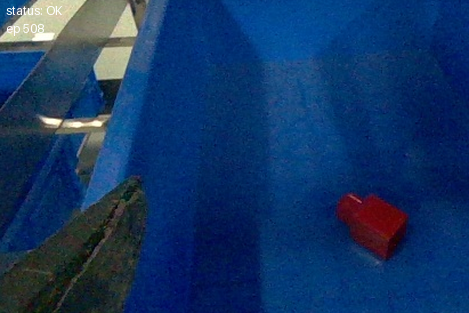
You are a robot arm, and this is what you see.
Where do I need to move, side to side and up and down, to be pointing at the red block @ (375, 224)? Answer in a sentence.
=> For a straight-on approach to the red block @ (375, 224), shift the end effector 2 inches to the right and 8 inches down.
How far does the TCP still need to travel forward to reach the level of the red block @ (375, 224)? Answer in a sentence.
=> Counting only the direction the gripper points, the red block @ (375, 224) is ahead of the jaw tips by 8 inches.
